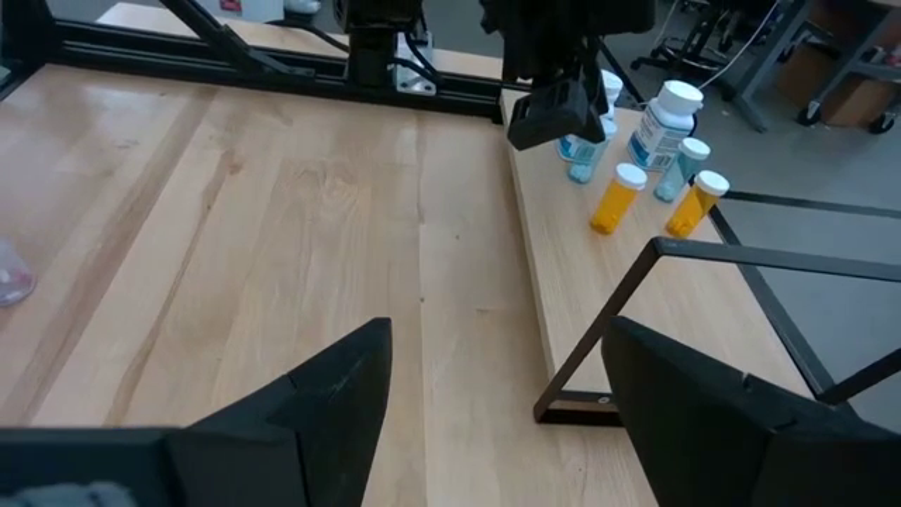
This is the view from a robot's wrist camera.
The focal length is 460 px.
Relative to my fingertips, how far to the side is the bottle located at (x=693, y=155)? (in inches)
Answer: 8.3 inches right
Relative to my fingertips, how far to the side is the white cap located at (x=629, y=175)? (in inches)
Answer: 5.2 inches right
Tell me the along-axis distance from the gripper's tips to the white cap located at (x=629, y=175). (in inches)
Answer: 10.7 inches
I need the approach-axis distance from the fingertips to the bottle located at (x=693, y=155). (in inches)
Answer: 12.9 inches
